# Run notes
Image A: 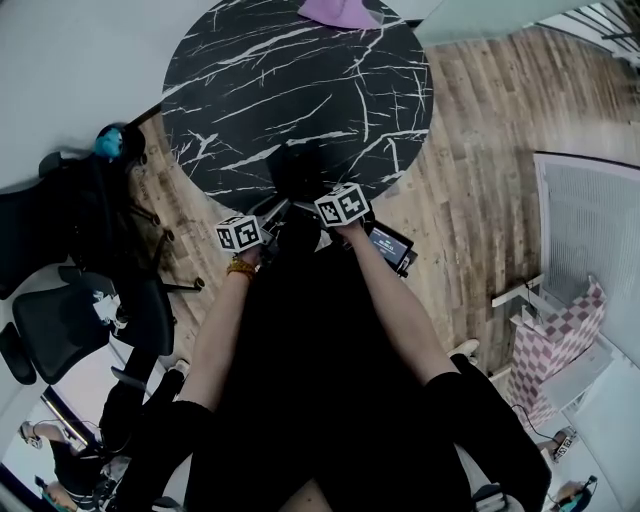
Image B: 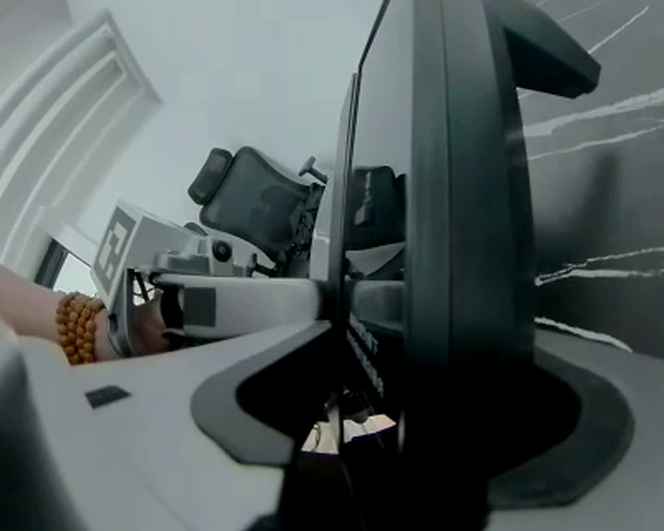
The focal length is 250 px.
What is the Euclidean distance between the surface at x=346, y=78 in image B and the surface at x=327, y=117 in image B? Roughly 232 millimeters in a straight line.
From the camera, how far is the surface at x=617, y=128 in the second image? Roughly 62 millimeters from the viewpoint.
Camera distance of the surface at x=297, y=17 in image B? Looks like 557 millimeters.
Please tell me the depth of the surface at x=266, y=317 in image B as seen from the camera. Close to 118 millimeters.
